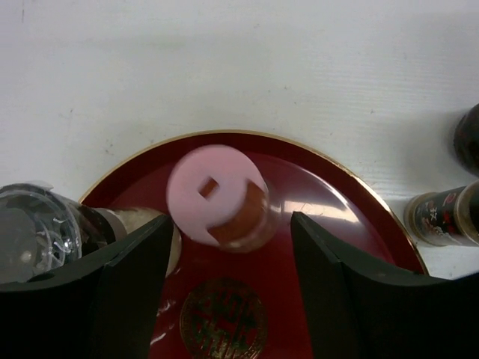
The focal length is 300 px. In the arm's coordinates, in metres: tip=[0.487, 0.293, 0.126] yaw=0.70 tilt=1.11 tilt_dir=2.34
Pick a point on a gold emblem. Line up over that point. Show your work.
Gold emblem: pixel (223, 314)
Going straight down, the gripper lands at: (230, 220)
Gap right in the picture ≈ -0.024 m
Gap up in the picture ≈ -0.063 m
Picture right, in the arm's axes = (cos(yaw), sin(yaw)) = (cos(0.70), sin(0.70)) = (0.765, 0.644)
Picture up, in the arm's axes = (-sin(yaw), cos(yaw)) = (-0.644, 0.765)
Move = gap right × picture right + gap up × picture up = -0.024 × (0.765, 0.644) + (-0.063) × (-0.644, 0.765) = (0.022, -0.064) m
Target = tip + move = (0.487, 0.293) + (0.022, -0.064) = (0.509, 0.229) m
Distance to move = √(0.022² + (-0.064)²) = 0.068 m
Lined up before the move (within 0.02 m)? 0.068 ≥ 0.02, so no
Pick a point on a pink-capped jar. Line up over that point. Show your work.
Pink-capped jar: pixel (220, 200)
Going straight down, the gripper lands at: (230, 220)
Gap right in the picture ≈ -0.003 m
Gap up in the picture ≈ 0.008 m
Picture right, in the arm's axes = (cos(yaw), sin(yaw)) = (cos(0.70), sin(0.70)) = (0.765, 0.644)
Picture up, in the arm's axes = (-sin(yaw), cos(yaw)) = (-0.644, 0.765)
Move = gap right × picture right + gap up × picture up = -0.003 × (0.765, 0.644) + 0.008 × (-0.644, 0.765) = (-0.007, 0.004) m
Target = tip + move = (0.487, 0.293) + (-0.007, 0.004) = (0.480, 0.297) m
Distance to move = √((-0.007)² + 0.004²) = 0.008 m
Lined up before the move (within 0.02 m)? 0.008 < 0.02, so yes
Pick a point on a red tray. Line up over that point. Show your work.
Red tray: pixel (313, 185)
Going straight down, the gripper lands at: (230, 220)
Gap right in the picture ≈ 0.052 m
Gap up in the picture ≈ 0.036 m
Picture right, in the arm's axes = (cos(yaw), sin(yaw)) = (cos(0.70), sin(0.70)) = (0.765, 0.644)
Picture up, in the arm's axes = (-sin(yaw), cos(yaw)) = (-0.644, 0.765)
Move = gap right × picture right + gap up × picture up = 0.052 × (0.765, 0.644) + 0.036 × (-0.644, 0.765) = (0.017, 0.061) m
Target = tip + move = (0.487, 0.293) + (0.017, 0.061) = (0.504, 0.354) m
Distance to move = √(0.017² + 0.061²) = 0.063 m
Lined up before the move (within 0.02 m)? 0.063 ≥ 0.02, so no
